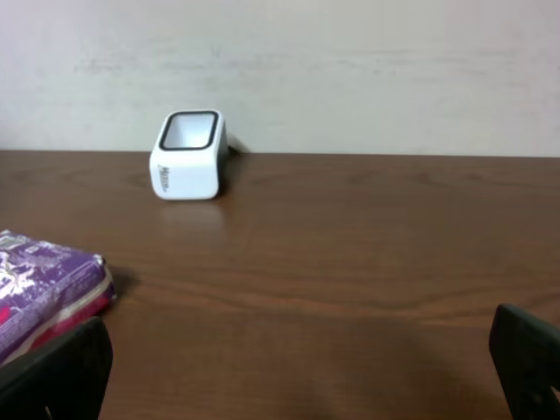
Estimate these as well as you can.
Need depth of the surface at 391,398 from the camera. In millimeters, please.
The surface at 391,398 sits about 254mm away.
please estimate depth for the surface at 222,362
In millimeters, please.
Looks like 289mm.
From where the camera stands, is the surface at 552,168 or the surface at 368,383 closer?
The surface at 368,383 is nearer.
Estimate the camera's range to the surface at 352,342. In millimeters, please.
About 296mm.
The surface at 211,211 is less than 930mm from camera, true?
yes
